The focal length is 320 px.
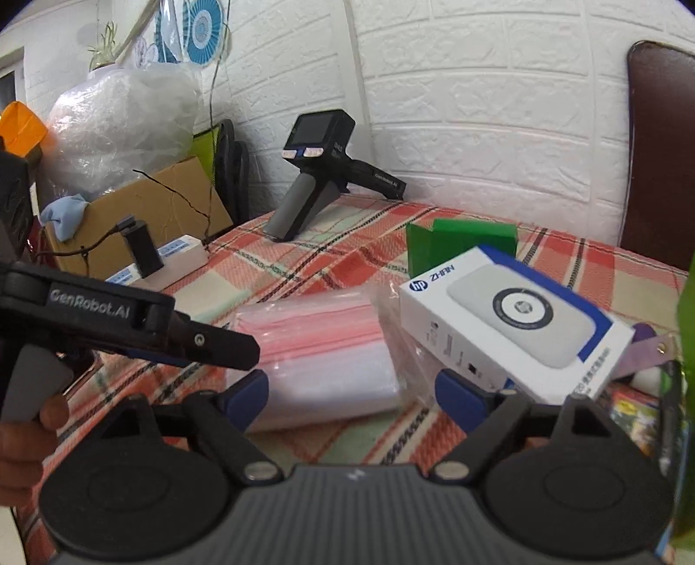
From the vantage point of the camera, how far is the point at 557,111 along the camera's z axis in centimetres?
26.8

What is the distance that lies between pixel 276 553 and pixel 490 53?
1.451 feet

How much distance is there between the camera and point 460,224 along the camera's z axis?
21.0cm

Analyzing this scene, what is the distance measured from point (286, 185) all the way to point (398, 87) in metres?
0.33

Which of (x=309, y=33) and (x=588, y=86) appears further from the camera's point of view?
(x=309, y=33)

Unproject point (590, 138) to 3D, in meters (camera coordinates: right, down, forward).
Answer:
(0.262, -0.182, 0.259)

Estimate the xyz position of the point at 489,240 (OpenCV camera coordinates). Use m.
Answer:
(0.087, -0.040, 0.197)

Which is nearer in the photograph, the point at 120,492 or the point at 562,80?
the point at 120,492

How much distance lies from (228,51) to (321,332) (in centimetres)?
71.0

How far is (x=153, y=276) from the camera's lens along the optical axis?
1.041ft

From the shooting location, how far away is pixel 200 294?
31.1 cm

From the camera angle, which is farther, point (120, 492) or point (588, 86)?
point (588, 86)

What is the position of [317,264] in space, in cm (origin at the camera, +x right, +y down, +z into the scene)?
(-3.8, -3.6, 31.6)

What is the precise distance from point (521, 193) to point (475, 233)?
0.22 metres

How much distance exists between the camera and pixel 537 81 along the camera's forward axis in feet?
0.86

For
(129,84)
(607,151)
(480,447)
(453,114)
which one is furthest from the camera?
(129,84)

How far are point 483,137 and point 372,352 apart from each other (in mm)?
331

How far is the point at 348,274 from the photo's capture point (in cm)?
28.7

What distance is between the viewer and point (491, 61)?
281mm

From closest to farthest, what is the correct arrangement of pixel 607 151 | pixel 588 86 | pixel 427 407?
1. pixel 427 407
2. pixel 588 86
3. pixel 607 151

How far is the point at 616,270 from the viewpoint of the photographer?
0.24 m

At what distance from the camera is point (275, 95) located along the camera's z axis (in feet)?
1.69

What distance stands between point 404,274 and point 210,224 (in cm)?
40.9
